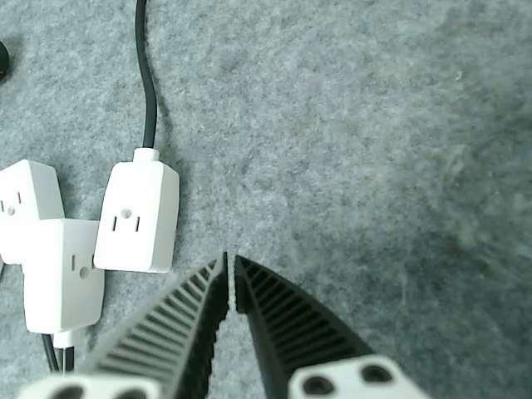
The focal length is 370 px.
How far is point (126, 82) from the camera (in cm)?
21.3
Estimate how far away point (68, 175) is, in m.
0.21
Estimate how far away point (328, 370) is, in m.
0.07
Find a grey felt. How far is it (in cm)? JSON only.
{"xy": [346, 139], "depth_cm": 16.2}
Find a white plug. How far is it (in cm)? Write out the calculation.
Pixel: (135, 241)
Endpoints: (132, 270), (147, 148)
Span in the image = √((147 − 132)² + (270 − 148)²) = 123 px
True span ≈ 5.6 cm
Distance from the camera = focal length × true span / span in the image = 370 × 5.6 / 123 = 16.8 cm
